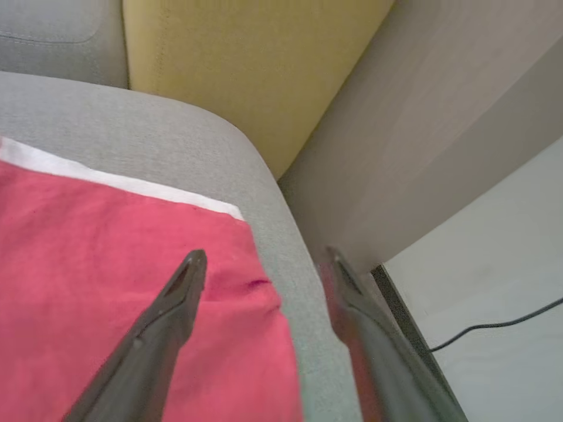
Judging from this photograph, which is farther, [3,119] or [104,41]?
[104,41]

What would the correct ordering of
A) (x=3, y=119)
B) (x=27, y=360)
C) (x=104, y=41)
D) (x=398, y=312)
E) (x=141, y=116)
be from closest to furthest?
(x=27, y=360)
(x=3, y=119)
(x=141, y=116)
(x=104, y=41)
(x=398, y=312)

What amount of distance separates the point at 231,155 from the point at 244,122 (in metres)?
0.16

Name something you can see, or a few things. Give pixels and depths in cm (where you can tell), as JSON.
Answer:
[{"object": "grey cushion", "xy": [118, 117], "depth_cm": 25.8}, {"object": "yellow backrest", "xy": [234, 70], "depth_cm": 38.2}, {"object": "red garment", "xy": [59, 264]}]

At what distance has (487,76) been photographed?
1.139ft

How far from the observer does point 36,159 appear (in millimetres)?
192

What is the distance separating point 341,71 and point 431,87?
127mm

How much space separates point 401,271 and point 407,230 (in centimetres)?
16.0

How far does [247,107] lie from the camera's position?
43.2 cm

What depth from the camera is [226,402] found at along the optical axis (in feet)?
0.48

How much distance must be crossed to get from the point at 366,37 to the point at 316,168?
0.23m

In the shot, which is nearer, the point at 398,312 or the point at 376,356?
the point at 376,356

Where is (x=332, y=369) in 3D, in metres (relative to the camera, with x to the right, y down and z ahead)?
(0.035, 0.109, 0.193)

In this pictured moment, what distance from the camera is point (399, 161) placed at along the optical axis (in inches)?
17.43

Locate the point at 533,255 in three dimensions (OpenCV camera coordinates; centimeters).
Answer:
(41.9, 7.5, 49.5)

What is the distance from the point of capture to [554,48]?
30.2 cm

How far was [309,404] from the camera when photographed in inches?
6.63

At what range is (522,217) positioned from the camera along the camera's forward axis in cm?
51.1
